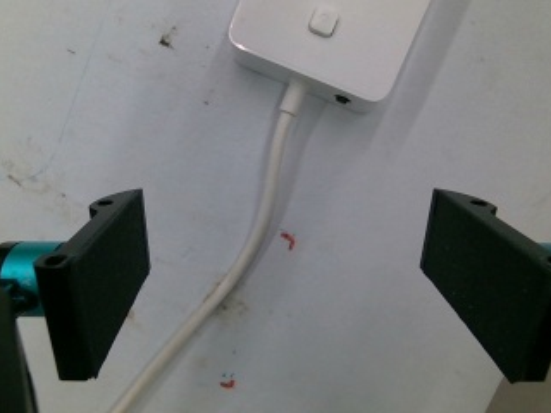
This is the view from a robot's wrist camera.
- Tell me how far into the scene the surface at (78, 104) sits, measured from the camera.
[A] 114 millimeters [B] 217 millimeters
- [B]
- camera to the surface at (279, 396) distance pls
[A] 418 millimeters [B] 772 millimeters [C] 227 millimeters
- [C]
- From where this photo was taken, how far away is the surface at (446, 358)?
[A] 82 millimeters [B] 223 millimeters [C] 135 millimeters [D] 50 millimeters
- [B]
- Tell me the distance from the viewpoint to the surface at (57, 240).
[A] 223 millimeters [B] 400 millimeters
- [A]
